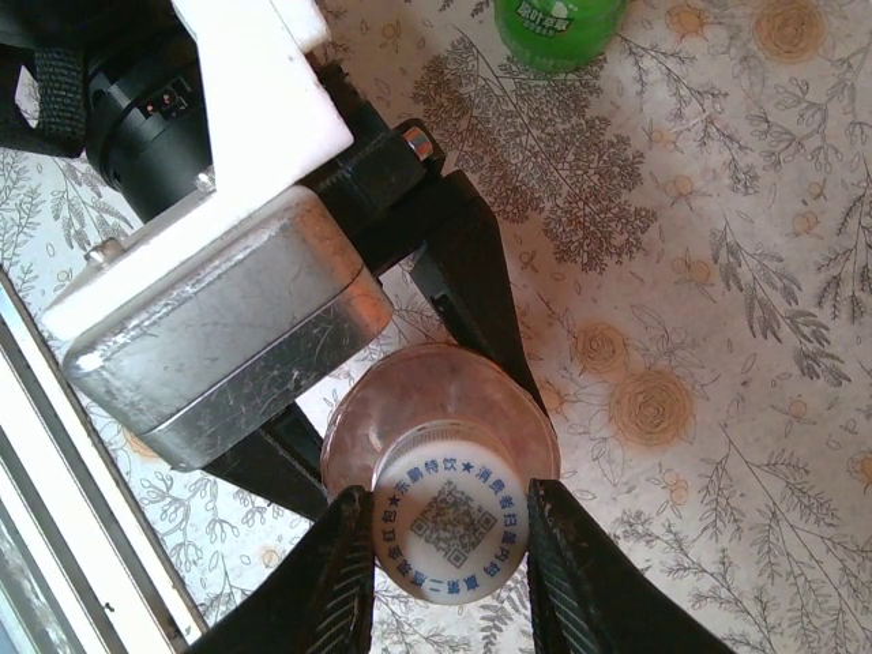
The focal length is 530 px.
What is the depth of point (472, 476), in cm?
8.8
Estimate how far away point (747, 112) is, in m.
0.285
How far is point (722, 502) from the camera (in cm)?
27.6
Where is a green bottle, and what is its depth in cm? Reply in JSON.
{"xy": [552, 34], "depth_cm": 25.2}
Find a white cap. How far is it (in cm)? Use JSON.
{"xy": [450, 521], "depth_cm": 8.8}
